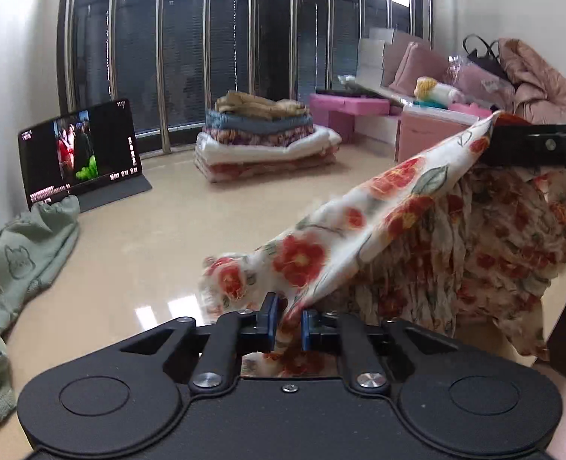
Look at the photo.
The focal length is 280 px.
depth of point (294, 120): 20.6 in
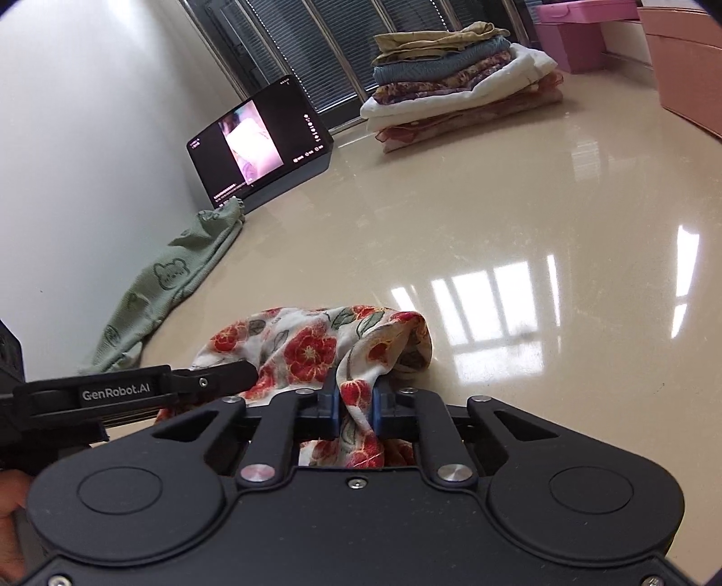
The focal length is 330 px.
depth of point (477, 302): 7.2 in
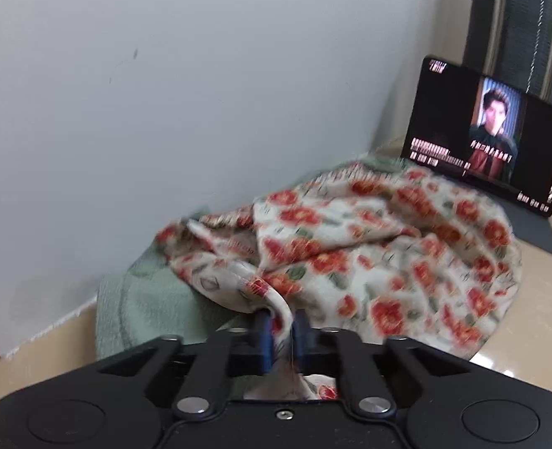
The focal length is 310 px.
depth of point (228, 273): 6.1 in
